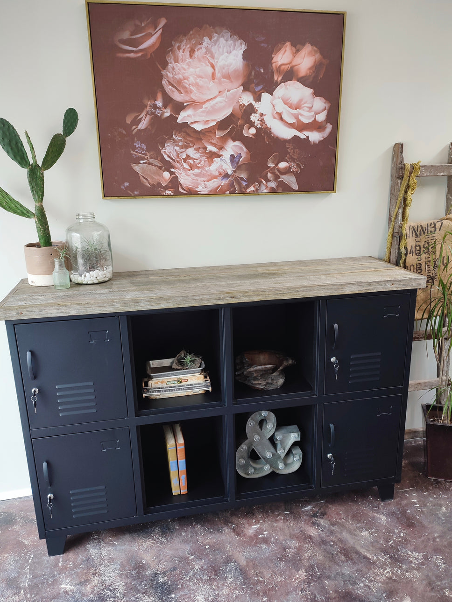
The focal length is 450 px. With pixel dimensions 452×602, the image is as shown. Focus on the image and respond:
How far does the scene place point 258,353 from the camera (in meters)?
2.06

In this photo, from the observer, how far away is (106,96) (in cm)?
184

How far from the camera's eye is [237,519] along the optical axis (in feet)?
6.62

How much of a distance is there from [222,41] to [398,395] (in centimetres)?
170

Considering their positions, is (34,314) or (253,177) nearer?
(34,314)

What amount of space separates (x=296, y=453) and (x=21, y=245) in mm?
1551

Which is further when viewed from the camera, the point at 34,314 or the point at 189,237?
the point at 189,237

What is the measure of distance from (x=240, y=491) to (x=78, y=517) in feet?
2.24

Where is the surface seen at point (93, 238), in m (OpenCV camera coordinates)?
(-0.54, -0.25, 1.82)

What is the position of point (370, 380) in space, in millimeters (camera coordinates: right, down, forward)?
(622, 342, 1948)

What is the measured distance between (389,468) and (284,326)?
2.65ft

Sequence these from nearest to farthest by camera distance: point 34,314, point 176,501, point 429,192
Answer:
point 34,314 → point 176,501 → point 429,192

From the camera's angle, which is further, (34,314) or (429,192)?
(429,192)

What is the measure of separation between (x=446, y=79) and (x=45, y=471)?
248 centimetres

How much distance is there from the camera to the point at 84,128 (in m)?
1.88

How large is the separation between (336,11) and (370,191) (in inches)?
31.4

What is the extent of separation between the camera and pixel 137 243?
2054 millimetres

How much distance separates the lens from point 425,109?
2.17m

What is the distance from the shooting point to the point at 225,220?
6.91 ft

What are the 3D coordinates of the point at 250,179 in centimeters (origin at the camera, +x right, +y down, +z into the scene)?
(11, -55, 205)

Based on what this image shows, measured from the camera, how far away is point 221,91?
192cm

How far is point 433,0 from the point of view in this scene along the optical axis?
2049 millimetres

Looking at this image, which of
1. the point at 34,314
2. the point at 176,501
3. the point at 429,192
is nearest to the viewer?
the point at 34,314
